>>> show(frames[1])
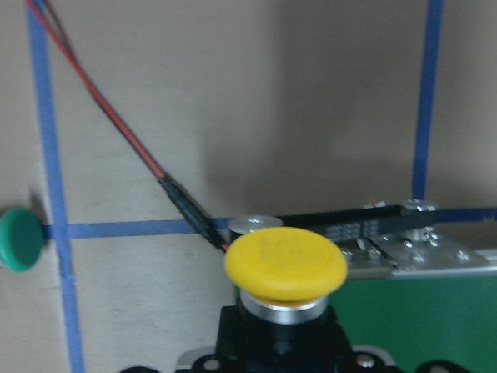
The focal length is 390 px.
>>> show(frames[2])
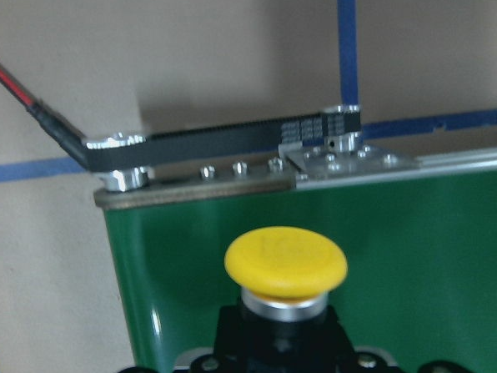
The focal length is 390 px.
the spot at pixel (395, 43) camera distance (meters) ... 0.216
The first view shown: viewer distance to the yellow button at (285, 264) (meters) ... 0.134
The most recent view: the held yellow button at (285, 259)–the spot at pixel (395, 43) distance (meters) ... 0.150
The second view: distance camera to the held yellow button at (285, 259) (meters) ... 0.132
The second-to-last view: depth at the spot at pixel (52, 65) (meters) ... 0.231
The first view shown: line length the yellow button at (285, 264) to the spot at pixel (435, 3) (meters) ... 0.205
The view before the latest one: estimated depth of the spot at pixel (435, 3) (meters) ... 0.241
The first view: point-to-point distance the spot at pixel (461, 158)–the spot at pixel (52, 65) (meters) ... 0.269
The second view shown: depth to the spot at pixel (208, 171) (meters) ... 0.160
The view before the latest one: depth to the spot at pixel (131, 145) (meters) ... 0.244
